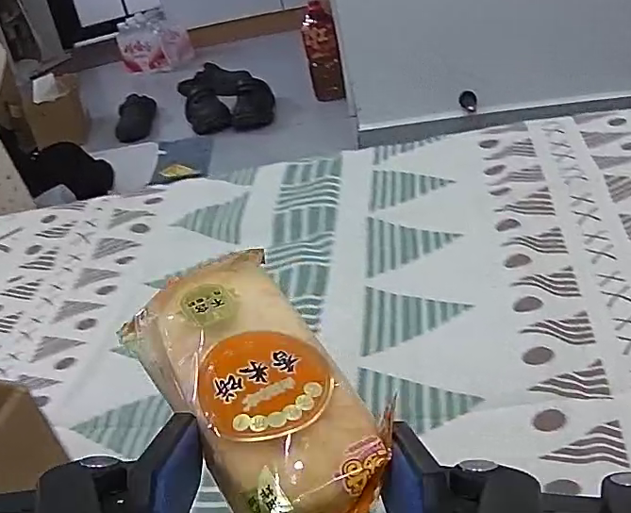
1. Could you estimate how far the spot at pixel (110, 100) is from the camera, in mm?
Approximately 2416 millimeters.
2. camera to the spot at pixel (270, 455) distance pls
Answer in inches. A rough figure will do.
Approximately 5 inches.
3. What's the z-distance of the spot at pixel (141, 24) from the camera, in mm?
Approximately 2540 millimeters.
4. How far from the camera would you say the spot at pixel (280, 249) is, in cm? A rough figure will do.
Approximately 55 centimeters.
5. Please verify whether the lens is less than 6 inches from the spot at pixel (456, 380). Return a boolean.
False
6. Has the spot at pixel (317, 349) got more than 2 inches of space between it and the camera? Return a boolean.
True
